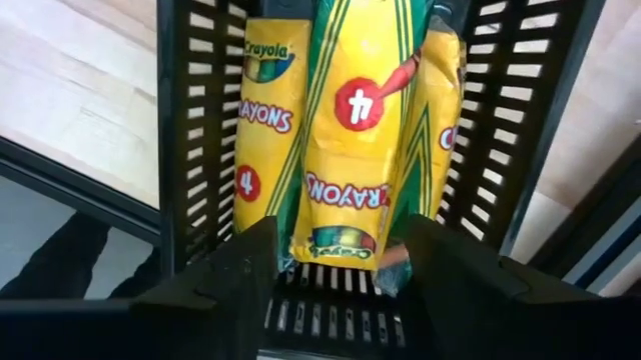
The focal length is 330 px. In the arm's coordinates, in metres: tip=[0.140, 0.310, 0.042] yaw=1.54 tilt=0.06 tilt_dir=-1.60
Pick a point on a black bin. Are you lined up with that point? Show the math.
Black bin: at (191, 120)
Spot straight below the gripper: (349, 206)
Offset right in the picture ≈ -0.056 m
Offset up in the picture ≈ 0.034 m
Picture right, in the arm's axes = (cos(yaw), sin(yaw)) = (cos(1.54), sin(1.54)) = (0.031, 1.000)
Picture up, in the arm's axes = (-sin(yaw), cos(yaw)) = (-1.000, 0.031)
Move = offset right × picture right + offset up × picture up = -0.056 × (0.031, 1.000) + 0.034 × (-1.000, 0.031) = (-0.036, -0.055) m
Target = tip + move = (0.140, 0.310) + (-0.036, -0.055) = (0.104, 0.255) m
Distance to move = √((-0.036)² + (-0.055)²) = 0.066 m
Lined up (within 0.02 m)? 0.066 ≥ 0.02, so no
